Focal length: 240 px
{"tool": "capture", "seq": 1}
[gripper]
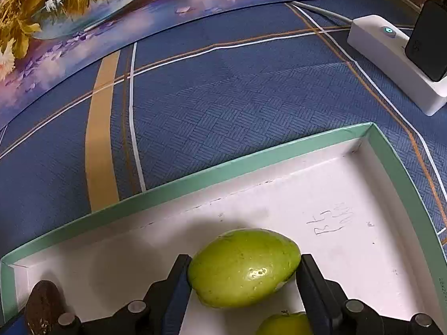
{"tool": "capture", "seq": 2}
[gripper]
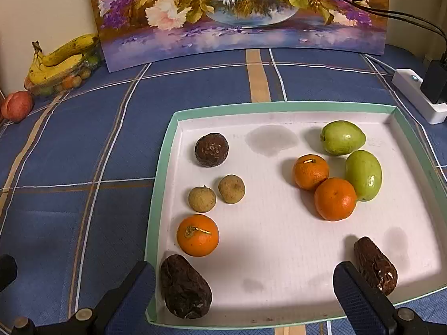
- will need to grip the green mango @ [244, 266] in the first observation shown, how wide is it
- 33 mm.
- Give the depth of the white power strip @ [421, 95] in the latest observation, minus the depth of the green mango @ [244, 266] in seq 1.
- 194 mm.
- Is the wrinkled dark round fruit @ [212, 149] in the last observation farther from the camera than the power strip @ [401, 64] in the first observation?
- Yes.
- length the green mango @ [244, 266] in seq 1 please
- 48 mm.
